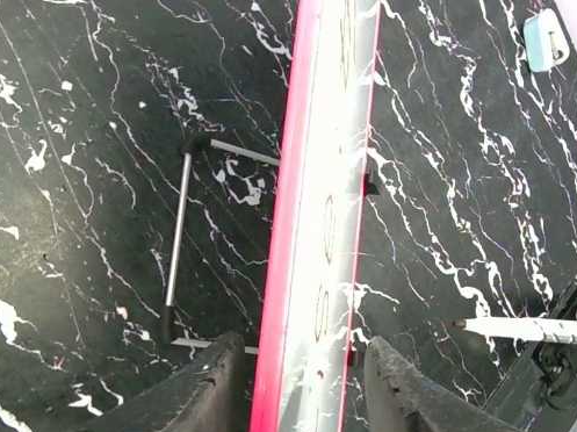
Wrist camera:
[request] how far left-right is the marker relative to the hand
In mm, please. A rough figure will do. Use signs: + is right.
[reply] +102
[request] How far must the end effector move forward until its tips are level with the marker? In mm, please. A rough figure will do.
[reply] 44
